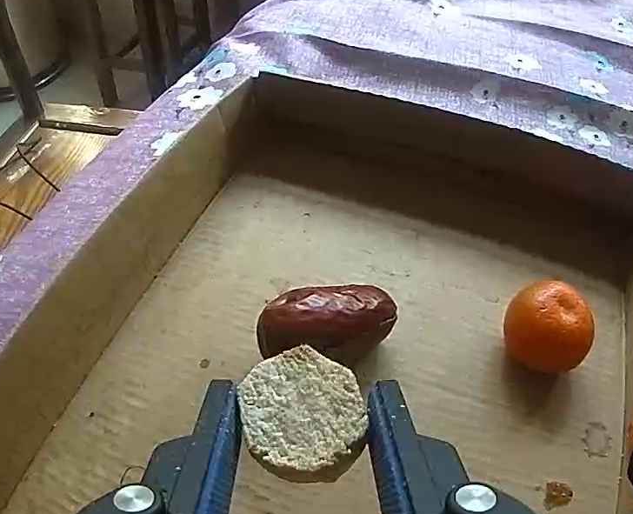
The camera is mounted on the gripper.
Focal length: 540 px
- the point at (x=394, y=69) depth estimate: 317 millimetres
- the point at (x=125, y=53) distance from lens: 1474 millimetres
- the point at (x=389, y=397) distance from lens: 113 millimetres
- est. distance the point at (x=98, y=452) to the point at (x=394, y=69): 270 millimetres
